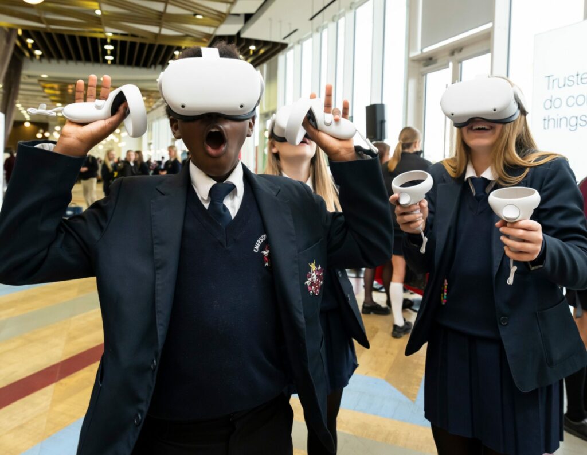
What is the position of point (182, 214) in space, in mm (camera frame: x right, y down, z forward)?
(-229, -27, 1013)

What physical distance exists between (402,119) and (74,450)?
5.81 m

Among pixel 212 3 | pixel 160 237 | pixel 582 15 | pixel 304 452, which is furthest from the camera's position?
pixel 212 3

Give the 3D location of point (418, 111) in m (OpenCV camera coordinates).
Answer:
(1.71, -1.59, 6.71)

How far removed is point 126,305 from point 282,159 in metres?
1.07

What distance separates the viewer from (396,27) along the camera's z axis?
23.2 ft

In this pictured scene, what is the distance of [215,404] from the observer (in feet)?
3.27

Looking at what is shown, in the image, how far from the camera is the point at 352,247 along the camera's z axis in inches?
47.1

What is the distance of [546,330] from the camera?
1331 millimetres

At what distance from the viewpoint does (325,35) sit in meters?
9.76

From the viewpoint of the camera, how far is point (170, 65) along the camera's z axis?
3.19 feet

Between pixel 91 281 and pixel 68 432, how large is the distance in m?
3.67

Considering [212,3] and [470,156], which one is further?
[212,3]

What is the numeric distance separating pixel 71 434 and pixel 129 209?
6.16ft

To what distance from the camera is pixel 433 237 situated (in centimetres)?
152

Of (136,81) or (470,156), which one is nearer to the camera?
(470,156)

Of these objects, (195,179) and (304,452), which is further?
(304,452)

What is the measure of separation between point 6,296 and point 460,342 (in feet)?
15.7

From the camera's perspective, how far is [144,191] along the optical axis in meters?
1.05

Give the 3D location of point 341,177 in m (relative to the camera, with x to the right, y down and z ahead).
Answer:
(0.11, -0.12, 1.12)

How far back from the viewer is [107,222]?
101cm

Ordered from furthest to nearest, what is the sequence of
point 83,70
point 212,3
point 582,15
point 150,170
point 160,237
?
1. point 83,70
2. point 150,170
3. point 212,3
4. point 582,15
5. point 160,237

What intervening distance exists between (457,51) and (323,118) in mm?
5339
